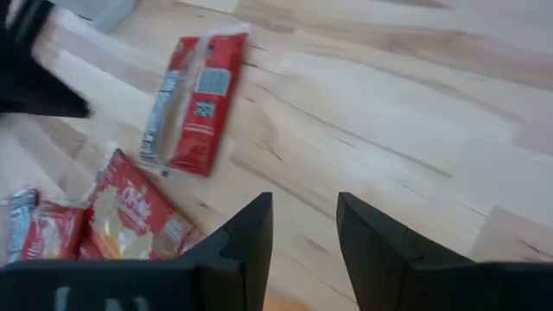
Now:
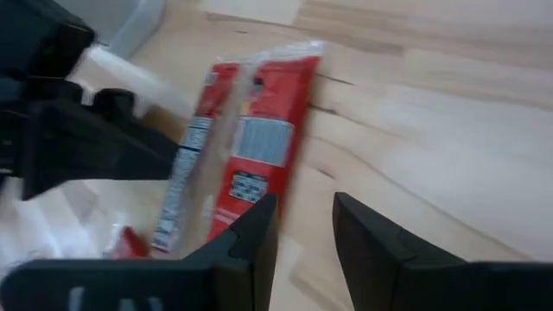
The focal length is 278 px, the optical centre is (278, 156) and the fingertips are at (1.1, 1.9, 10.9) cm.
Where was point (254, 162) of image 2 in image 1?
[208, 94]
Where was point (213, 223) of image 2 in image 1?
[182, 132]
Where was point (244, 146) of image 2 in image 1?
[202, 85]
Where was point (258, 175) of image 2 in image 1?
[211, 101]
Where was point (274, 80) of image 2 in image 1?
[220, 46]
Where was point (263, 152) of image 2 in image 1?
[214, 88]
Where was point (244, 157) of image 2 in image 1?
[202, 91]
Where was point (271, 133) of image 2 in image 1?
[219, 77]
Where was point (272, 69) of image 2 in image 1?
[219, 40]
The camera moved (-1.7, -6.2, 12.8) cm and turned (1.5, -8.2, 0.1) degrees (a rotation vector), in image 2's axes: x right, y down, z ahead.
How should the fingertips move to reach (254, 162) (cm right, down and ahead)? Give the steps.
In image 1: (208, 94)
Lens distortion: small
With the camera's turn undone = (208, 94) rotated by (-1.5, 8.2, -0.1) degrees = (249, 103)
Disparity in y = 103 - 162 = -59 px
Pixels from centre = 103 - 156 = -53 px
Depth = (focal length · move down - pixels from centre · move ahead) / disparity = (278 · (-6.2) - (-53) · 12.8) / (-59) = (-1723.6 - (-678.4)) / (-59) = -1045.2 / (-59) = 17.7 cm
Right of the camera = (x - centre x) · depth / focal length = (254 - 278) · 17.7 / 278 = -1.5 cm
Down from the camera = (y - centre y) · depth / focal length = (162 - 156) · 17.7 / 278 = 0.4 cm
Offset = (right, down, depth) - fingertips = (-1.5, 0.4, 17.7) - (1.1, 1.9, 10.9) = (-2.6, -1.5, 6.8) cm
Would the fingertips close on that exact spot? no
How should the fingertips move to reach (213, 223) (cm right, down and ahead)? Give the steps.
In image 1: (182, 132)
Lens distortion: small
With the camera's turn undone = (182, 132) rotated by (-1.5, 8.2, -0.1) degrees = (225, 140)
Disparity in y = 140 - 223 = -83 px
Pixels from centre = 140 - 156 = -16 px
Depth = (focal length · move down - pixels from centre · move ahead) / disparity = (278 · (-6.2) - (-16) · 12.8) / (-83) = (-1723.6 - (-204.8)) / (-83) = -1518.8 / (-83) = 18.3 cm
Right of the camera = (x - centre x) · depth / focal length = (213 - 278) · 18.3 / 278 = -4.3 cm
Down from the camera = (y - centre y) · depth / focal length = (223 - 156) · 18.3 / 278 = 4.4 cm
Offset = (right, down, depth) - fingertips = (-4.3, 4.4, 18.3) - (1.1, 1.9, 10.9) = (-5.4, 2.5, 7.4) cm
Would the fingertips close on that exact spot? no
